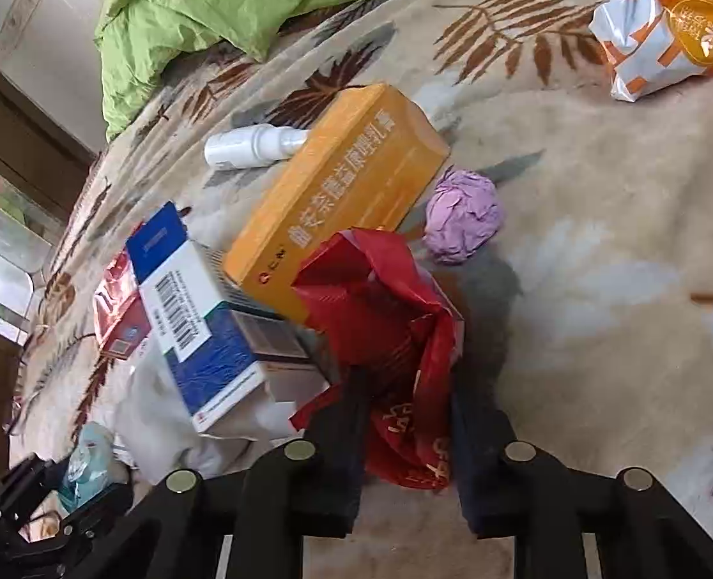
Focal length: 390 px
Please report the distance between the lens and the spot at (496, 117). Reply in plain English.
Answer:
In camera coordinates, the spot at (496, 117) has a depth of 6.5 inches.
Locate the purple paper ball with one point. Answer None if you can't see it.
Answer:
(462, 215)
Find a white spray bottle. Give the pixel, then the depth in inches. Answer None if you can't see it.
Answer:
(252, 146), 9.5 inches
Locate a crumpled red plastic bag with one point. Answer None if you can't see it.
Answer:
(386, 323)
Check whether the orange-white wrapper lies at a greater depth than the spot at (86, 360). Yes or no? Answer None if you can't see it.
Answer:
No.
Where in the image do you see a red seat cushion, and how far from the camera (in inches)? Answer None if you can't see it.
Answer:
None
